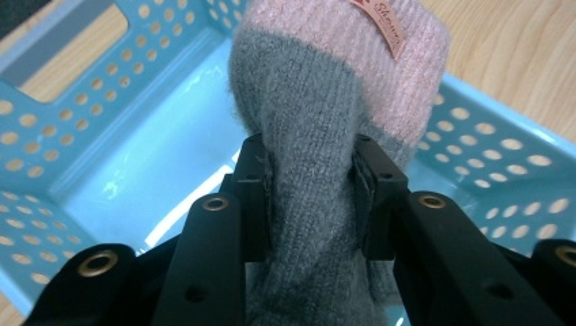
Operator: Of the two, the spot at x=496, y=178 and the pink cuff near x=409, y=86, which is closest to the camera?
(A) the pink cuff near x=409, y=86
(B) the spot at x=496, y=178
Robot: A
Operator: what is distance between the spot at x=468, y=165 and the pink cuff near x=409, y=86
(A) 12 centimeters
(B) 24 centimeters
(C) 6 centimeters
Robot: A
Operator: Is the spot at x=468, y=165 or is the spot at x=148, y=97 the farther one from the camera?
(A) the spot at x=468, y=165
(B) the spot at x=148, y=97
Robot: B
Operator: Depth to the spot at x=22, y=106, please.
(A) 18 centimeters
(B) 12 centimeters
Robot: A
